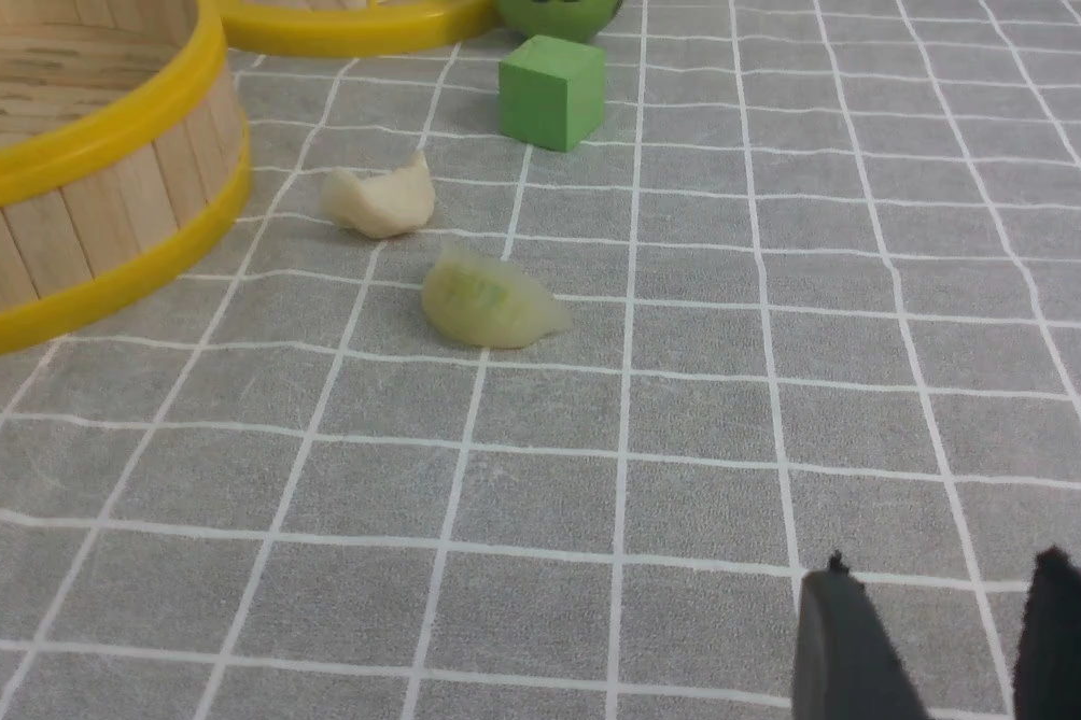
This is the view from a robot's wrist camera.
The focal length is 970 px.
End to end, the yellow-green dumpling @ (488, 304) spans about 5.4 cm.
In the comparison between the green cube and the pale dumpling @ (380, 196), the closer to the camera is the pale dumpling.
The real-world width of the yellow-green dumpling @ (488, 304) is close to 3.2 cm.
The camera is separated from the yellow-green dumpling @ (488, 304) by 33.2 cm.
